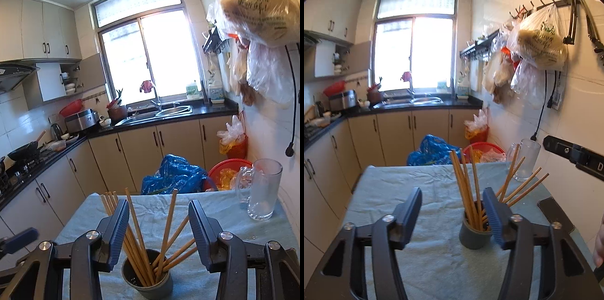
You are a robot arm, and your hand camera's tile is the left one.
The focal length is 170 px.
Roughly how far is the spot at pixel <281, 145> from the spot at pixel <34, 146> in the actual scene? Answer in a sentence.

The real-world distance between the spot at pixel <281, 145> and the spot at pixel <34, 146> is approximately 1.63 m.

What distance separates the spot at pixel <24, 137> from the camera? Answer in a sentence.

The distance between the lens and the spot at pixel <24, 137> is 1.35 m.

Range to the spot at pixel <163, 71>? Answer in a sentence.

The estimated depth of the spot at pixel <163, 71> from the camera is 1.78 m.

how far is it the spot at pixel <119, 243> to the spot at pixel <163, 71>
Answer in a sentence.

The distance from the spot at pixel <119, 243> to the spot at pixel <163, 71> is 1.97 m.

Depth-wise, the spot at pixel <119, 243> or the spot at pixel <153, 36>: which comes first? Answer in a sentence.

The nearer to the camera, of the spot at pixel <119, 243> and the spot at pixel <153, 36>, is the spot at pixel <119, 243>.

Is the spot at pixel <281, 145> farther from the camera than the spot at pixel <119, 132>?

No

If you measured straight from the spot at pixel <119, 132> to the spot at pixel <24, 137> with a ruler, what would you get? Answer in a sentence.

The Euclidean distance from the spot at pixel <119, 132> to the spot at pixel <24, 137> measures 1.03 m.

